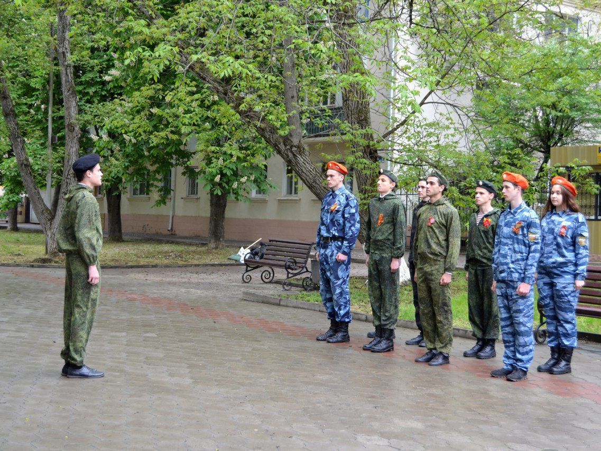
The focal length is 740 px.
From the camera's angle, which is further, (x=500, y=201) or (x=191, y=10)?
(x=500, y=201)

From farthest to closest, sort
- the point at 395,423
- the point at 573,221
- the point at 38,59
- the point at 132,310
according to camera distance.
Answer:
the point at 38,59 > the point at 132,310 > the point at 573,221 > the point at 395,423

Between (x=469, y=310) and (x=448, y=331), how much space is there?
36.4 inches

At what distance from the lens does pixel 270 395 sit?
6.20 metres

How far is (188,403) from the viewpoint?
5.82 m

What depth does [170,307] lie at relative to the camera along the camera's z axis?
11856 millimetres

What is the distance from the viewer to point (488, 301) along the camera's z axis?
8.43 metres

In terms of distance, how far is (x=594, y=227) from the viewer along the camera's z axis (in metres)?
23.9

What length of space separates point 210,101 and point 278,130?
351 centimetres

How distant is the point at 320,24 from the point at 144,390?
8.88m

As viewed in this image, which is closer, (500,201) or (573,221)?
(573,221)

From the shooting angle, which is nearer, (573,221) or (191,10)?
(573,221)

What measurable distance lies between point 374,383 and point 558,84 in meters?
13.7

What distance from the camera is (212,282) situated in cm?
1672

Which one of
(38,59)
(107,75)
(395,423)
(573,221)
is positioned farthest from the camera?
(107,75)

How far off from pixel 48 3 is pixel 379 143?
28.8 ft

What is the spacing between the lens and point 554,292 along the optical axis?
25.1 feet

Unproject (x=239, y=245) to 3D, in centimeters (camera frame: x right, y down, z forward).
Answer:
(-244, 78, 2962)

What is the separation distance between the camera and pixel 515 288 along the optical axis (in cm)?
727

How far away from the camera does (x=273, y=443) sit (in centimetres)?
488

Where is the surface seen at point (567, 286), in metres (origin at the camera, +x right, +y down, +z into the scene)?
(2.72, 0.62, 7.58)

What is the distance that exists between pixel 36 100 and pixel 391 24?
20.8m

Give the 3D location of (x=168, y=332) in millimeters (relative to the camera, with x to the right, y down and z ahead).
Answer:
(-1660, 1353, 9300)
